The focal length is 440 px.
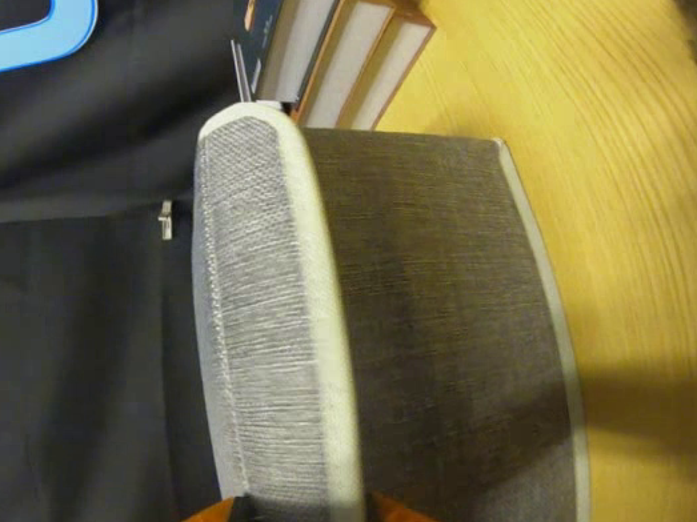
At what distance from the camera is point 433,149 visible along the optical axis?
22.7cm

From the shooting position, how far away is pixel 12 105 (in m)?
0.672

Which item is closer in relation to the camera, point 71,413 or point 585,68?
point 585,68

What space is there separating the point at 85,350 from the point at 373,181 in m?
1.053

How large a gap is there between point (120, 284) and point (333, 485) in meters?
1.119

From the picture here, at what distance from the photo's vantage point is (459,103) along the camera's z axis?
1.024 ft

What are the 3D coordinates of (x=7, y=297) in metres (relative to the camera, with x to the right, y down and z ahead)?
(-0.929, 0.076, 0.934)

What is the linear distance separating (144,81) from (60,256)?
0.627m

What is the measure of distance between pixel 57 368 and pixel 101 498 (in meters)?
0.403

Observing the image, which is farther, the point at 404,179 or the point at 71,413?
the point at 71,413

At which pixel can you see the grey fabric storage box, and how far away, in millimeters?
(457, 333), 189 millimeters

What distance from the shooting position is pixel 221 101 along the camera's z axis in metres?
0.854

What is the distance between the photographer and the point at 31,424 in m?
0.818

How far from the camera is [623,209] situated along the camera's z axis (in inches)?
7.73

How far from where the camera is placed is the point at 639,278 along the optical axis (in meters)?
0.190

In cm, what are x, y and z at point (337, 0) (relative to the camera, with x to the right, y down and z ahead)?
(-0.2, -21.6, 26.0)

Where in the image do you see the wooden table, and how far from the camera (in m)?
(644,133), 0.174 m

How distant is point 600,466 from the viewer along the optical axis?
202 mm

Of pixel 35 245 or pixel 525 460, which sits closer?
pixel 525 460
